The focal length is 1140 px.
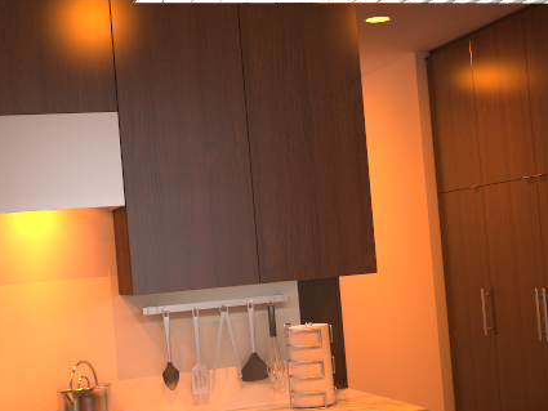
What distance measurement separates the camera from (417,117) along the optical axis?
6.70 meters

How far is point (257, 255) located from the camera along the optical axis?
4031 mm

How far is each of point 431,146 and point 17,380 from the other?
10.9 feet

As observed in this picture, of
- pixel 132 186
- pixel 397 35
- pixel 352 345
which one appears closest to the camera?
pixel 132 186

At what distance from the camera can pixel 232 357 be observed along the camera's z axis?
430cm

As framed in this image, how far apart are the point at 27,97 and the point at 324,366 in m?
1.36

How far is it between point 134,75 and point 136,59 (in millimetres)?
54

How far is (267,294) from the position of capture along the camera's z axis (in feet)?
14.3

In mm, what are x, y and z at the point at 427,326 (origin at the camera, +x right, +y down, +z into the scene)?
(914, 723, 6755)

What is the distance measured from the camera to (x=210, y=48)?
403 centimetres

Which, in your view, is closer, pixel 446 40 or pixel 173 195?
pixel 173 195

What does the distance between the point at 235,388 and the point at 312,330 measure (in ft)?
1.48

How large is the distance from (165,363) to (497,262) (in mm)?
2357

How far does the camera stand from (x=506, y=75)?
226 inches

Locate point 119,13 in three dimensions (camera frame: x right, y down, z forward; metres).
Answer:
(-0.52, -0.65, 3.95)

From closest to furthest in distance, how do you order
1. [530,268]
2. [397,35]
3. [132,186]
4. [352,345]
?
[132,186], [530,268], [397,35], [352,345]

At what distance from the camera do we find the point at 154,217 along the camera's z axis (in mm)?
3940

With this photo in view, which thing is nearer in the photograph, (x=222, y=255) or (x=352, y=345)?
(x=222, y=255)

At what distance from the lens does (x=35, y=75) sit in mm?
3864

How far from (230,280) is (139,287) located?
31 cm

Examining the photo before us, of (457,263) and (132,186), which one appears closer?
(132,186)

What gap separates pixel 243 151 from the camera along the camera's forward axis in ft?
13.3

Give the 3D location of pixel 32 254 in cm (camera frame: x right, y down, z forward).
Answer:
(-84, 17, 412)
